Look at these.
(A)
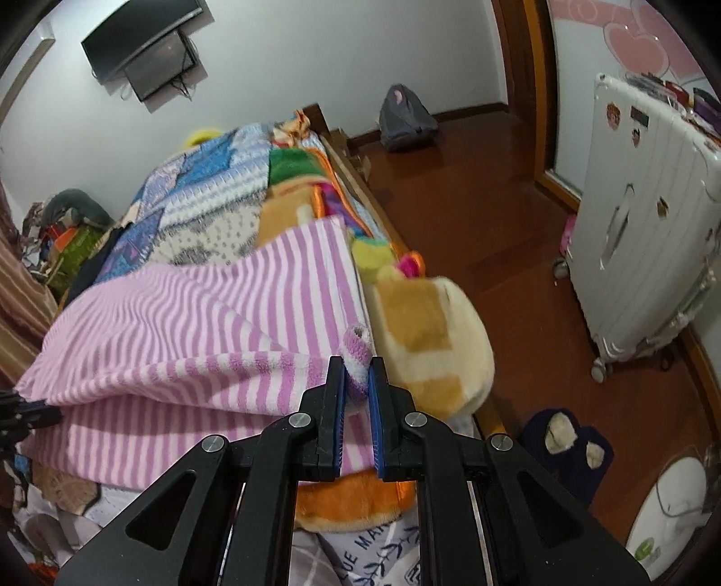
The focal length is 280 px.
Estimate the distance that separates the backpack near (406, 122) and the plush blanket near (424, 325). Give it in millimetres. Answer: 1450mm
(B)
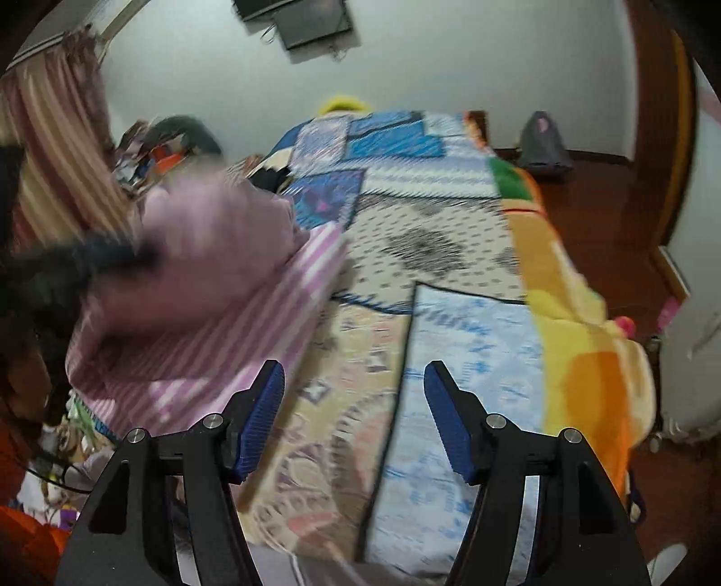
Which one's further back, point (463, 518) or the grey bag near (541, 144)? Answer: The grey bag near (541, 144)
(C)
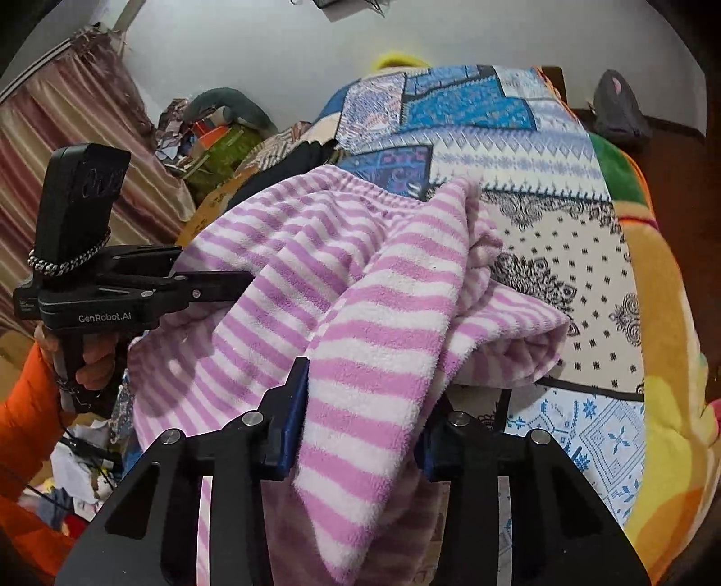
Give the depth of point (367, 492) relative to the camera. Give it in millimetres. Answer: 64mm
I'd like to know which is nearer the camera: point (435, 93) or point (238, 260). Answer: Point (238, 260)
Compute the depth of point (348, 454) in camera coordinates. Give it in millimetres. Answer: 71mm
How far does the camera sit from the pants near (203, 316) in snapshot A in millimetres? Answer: 195mm
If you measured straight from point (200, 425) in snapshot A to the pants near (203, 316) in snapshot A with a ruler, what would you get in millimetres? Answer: 84mm
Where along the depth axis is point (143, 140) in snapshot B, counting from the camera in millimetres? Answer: 1322mm
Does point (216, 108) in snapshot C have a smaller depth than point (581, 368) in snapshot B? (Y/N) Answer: N
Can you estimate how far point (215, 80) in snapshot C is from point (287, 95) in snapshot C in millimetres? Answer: 551mm
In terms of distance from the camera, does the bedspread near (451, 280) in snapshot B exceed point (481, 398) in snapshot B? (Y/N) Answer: Y
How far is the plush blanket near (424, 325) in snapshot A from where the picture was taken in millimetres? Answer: 211mm
